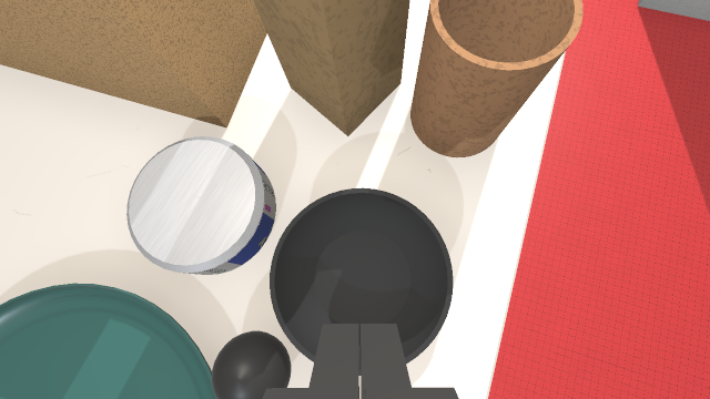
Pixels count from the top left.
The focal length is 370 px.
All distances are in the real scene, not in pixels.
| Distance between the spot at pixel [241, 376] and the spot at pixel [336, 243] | 3.6 inches |
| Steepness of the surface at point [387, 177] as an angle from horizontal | 0 deg |
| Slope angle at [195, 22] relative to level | 90 deg |
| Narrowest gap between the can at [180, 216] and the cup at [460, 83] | 4.2 inches |
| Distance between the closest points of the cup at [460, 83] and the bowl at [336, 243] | 1.9 inches |
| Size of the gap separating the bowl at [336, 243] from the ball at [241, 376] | 0.4 inches |
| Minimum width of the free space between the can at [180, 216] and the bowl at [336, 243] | 0.7 inches |
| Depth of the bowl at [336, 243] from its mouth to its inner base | 1.2 inches |
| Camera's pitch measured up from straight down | 14 deg |
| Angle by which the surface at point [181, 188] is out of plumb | 90 deg |
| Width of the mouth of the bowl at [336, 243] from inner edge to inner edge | 3.7 inches |
